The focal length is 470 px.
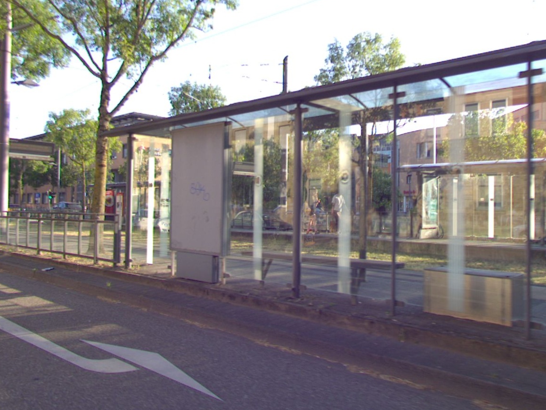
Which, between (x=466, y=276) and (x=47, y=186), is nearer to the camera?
(x=466, y=276)

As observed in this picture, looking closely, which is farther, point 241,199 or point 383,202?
point 241,199

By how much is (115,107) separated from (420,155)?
67.9 metres

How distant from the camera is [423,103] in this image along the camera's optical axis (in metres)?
6.16

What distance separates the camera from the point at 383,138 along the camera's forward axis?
18570 mm

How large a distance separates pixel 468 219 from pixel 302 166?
82.5 inches

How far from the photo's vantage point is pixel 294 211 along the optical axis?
566 centimetres

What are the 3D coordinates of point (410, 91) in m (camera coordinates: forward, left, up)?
(4.69, -1.41, 1.12)

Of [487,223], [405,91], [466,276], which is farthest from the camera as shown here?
[487,223]

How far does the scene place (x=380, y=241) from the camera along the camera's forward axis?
1552 centimetres

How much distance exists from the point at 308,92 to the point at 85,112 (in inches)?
1377

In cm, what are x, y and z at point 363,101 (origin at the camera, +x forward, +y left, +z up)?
(663, -130, 143)

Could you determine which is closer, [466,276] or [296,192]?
[296,192]

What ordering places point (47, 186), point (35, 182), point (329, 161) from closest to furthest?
point (329, 161) < point (35, 182) < point (47, 186)

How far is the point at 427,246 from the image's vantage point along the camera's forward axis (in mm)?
14309

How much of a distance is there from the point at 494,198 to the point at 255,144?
1245 cm

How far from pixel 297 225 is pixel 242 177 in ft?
165

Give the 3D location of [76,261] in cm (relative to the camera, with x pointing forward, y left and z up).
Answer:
(1004, 399, -111)

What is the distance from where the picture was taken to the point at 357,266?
11.3 meters

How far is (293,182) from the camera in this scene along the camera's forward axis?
562 cm

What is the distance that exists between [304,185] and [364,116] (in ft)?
5.03

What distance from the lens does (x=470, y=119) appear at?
4.27 m

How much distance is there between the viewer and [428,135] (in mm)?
68918
